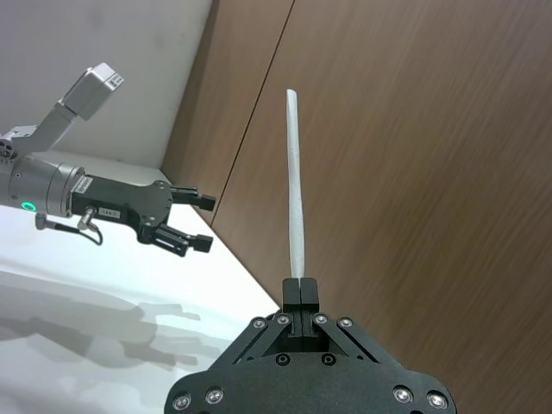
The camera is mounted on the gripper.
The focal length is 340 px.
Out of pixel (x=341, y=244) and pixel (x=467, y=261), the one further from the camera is pixel (x=341, y=244).
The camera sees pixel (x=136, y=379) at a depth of 0.364m.
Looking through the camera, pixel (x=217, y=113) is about 0.817m away.
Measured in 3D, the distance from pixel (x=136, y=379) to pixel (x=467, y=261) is 0.389m.
